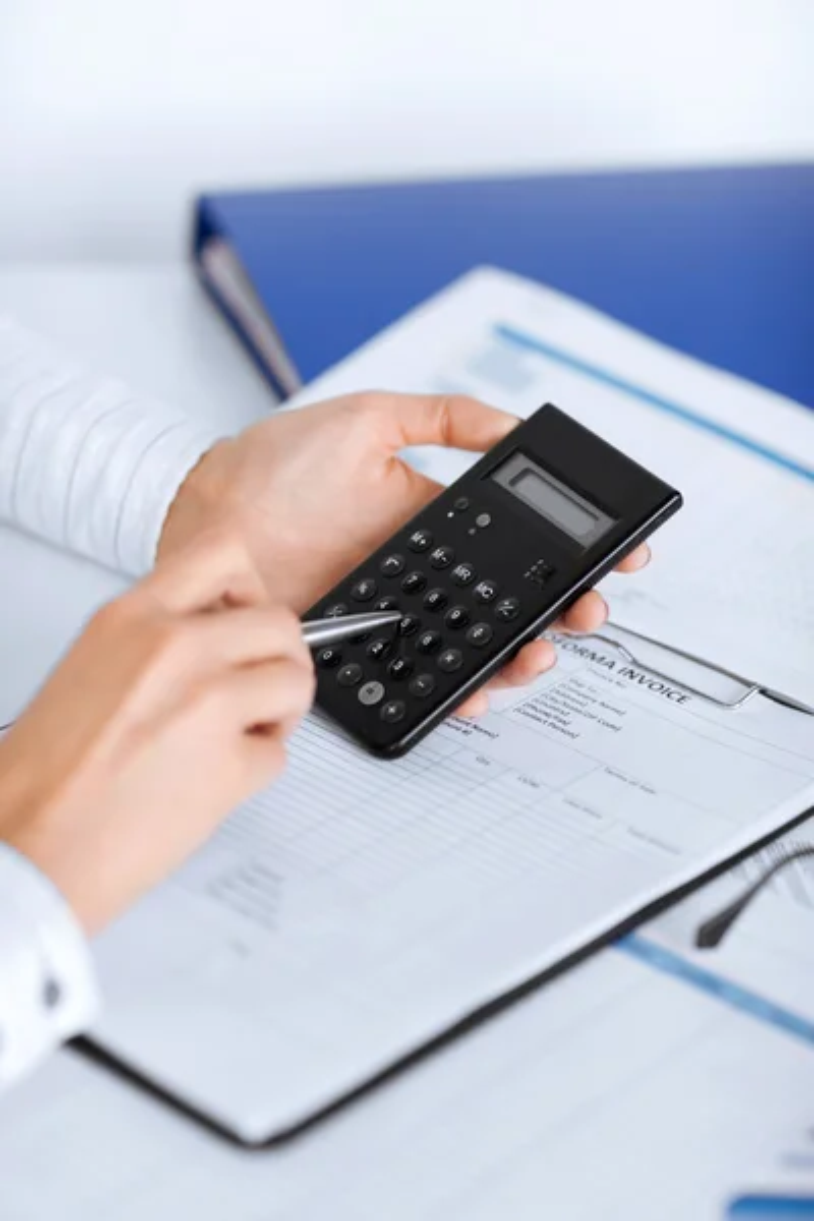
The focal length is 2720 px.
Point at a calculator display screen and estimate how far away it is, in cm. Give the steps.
Location: (552, 499)
Opposite edges: (501, 462), (603, 534)
Size in pixels = sqrt((603 - 501)^2 + (534 - 462)^2) = 125 px
True size ≈ 4.2 cm
Distance from the camera = focal length * true size / size in pixels = 2720 * 4.2 / 125 = 91.4 cm
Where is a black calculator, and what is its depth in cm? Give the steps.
Location: (481, 576)
Opposite edges: (330, 715), (615, 450)
Size in pixels = sqrt((615 - 330)^2 + (715 - 450)^2) = 389 px
True size ≈ 12.9 cm
Distance from the camera = focal length * true size / size in pixels = 2720 * 12.9 / 389 = 90.2 cm
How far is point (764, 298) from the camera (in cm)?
119.2
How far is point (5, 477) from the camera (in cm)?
100.3
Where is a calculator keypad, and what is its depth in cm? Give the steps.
Location: (424, 627)
Opposite edges: (357, 705), (473, 564)
Size in pixels = sqrt((473 - 357)^2 + (705 - 564)^2) = 183 px
True size ≈ 6.0 cm
Distance from the camera = focal length * true size / size in pixels = 2720 * 6.0 / 183 = 89.2 cm
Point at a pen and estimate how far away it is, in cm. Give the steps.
Location: (346, 627)
Opposite edges: (304, 635), (401, 615)
Size in pixels = sqrt((401 - 304)^2 + (635 - 615)^2) = 99 px
True size ≈ 3.2 cm
Distance from the camera = focal length * true size / size in pixels = 2720 * 3.2 / 99 = 87.9 cm
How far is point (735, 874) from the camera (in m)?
0.85
